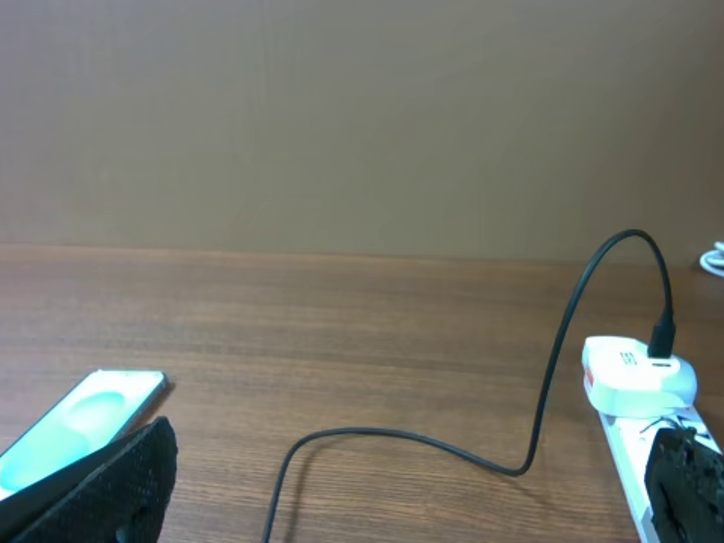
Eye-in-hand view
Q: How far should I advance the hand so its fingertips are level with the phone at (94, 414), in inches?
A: Approx. 8.3 inches
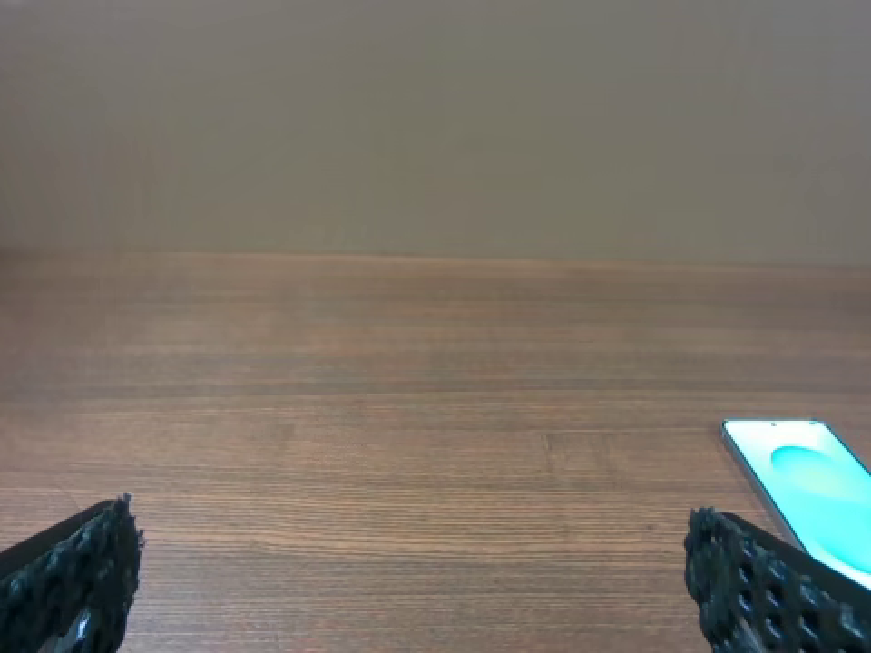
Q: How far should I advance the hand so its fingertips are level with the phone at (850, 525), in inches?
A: Approx. 6.5 inches
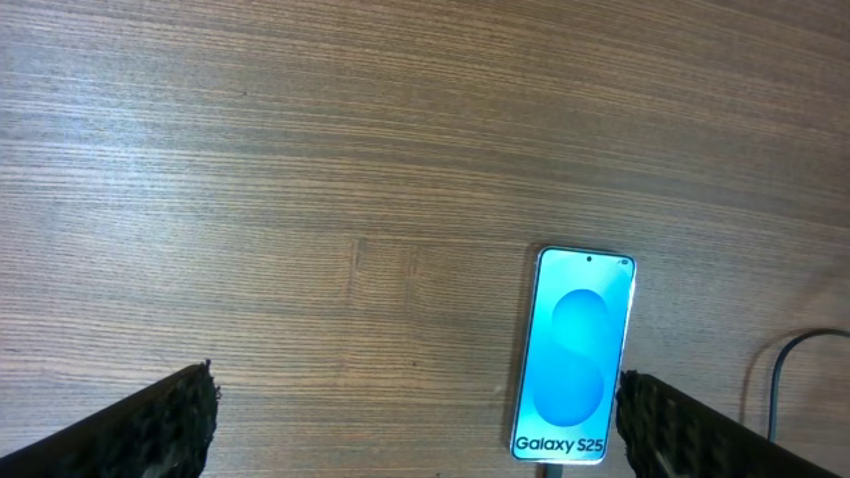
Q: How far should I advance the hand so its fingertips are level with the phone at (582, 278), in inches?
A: Approx. 6.9 inches
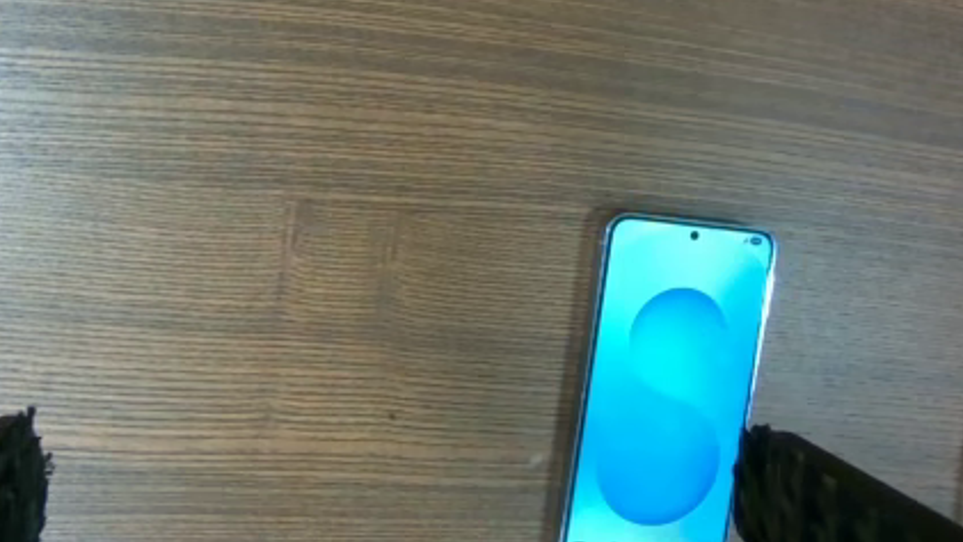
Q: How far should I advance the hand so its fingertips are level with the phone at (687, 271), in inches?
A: Approx. 6.8 inches
